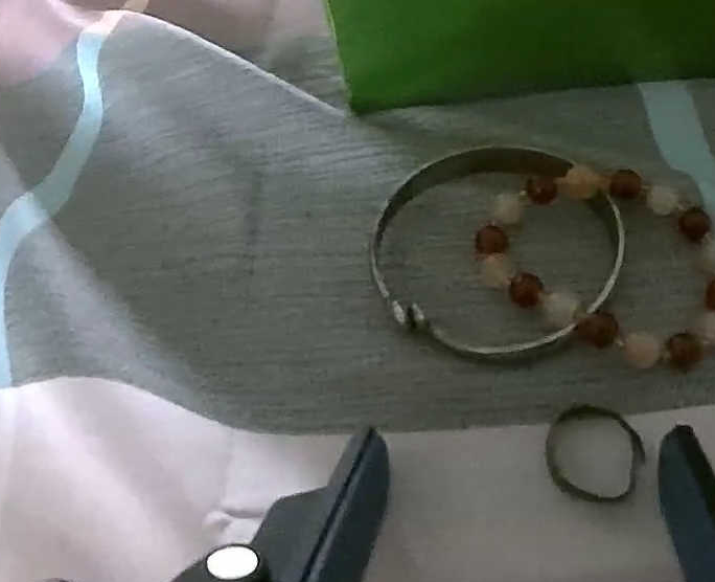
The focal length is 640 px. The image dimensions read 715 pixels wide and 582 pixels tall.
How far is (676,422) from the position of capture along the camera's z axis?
12.0 centimetres

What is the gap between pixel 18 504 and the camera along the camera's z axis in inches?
5.53

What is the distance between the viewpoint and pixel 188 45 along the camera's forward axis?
0.716 ft

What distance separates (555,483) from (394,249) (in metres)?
0.07

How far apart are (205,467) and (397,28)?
4.70 inches

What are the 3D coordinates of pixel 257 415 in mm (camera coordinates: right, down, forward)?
(-23, 27, 142)

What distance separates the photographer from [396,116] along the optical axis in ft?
0.60

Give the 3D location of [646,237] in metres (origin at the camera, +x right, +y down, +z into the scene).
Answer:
(0.070, -0.013, 0.145)

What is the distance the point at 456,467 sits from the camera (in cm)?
12.6

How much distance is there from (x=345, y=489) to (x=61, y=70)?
0.23 metres

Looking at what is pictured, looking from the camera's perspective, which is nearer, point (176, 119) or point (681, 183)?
point (681, 183)

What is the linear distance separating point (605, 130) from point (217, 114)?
11.9cm

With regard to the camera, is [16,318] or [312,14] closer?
[16,318]

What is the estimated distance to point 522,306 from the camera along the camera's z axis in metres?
0.14

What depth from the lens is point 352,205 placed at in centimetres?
16.9

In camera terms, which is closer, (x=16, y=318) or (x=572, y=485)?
(x=572, y=485)

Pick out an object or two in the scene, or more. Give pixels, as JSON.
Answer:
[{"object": "silver bangle", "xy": [445, 169]}, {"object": "red-and-white bead bracelet", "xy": [613, 269]}, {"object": "small dark ring", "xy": [593, 468]}]

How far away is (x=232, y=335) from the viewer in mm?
155
